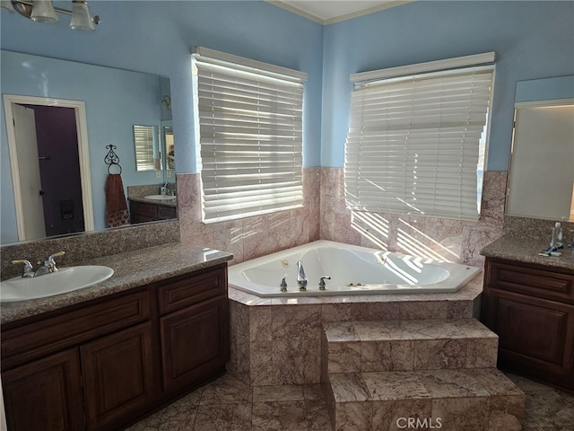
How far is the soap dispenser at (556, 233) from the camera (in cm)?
267.6
